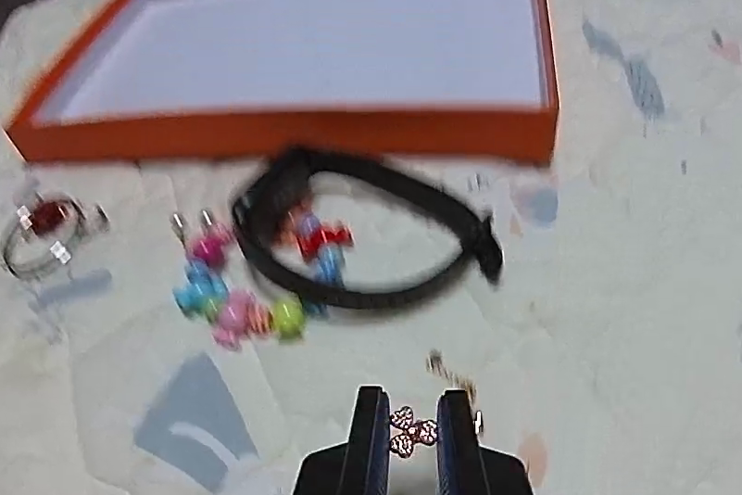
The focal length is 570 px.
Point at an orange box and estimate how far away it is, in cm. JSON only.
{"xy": [418, 49], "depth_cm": 29.9}
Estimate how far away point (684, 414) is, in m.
0.17
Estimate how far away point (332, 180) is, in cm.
24.2
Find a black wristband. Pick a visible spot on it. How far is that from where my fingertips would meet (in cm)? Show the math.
Where the fingertips would meet: pixel (412, 411), depth ≈ 12.9 cm
Black wristband: pixel (258, 212), depth ≈ 20.3 cm
Forward = object depth − fingertip depth = 20.3 − 12.9 = 7.4 cm
Right of the fingertips ≈ -5.5 cm
Down from the fingertips ≈ -5.2 cm
Straight-line distance = √(forward² + right² + down²) = √(7.4² + (-5.5)² + (-5.2)²) = 10.6 cm
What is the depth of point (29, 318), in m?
0.21
